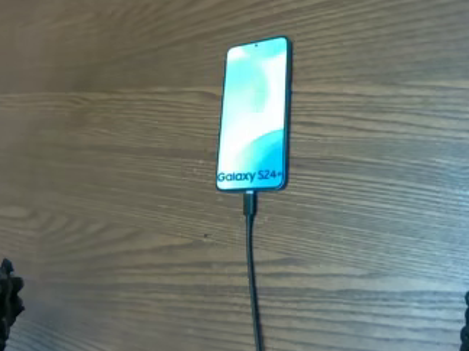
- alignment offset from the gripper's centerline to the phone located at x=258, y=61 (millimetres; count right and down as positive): (10, 80)
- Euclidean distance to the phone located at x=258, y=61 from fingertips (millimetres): 406
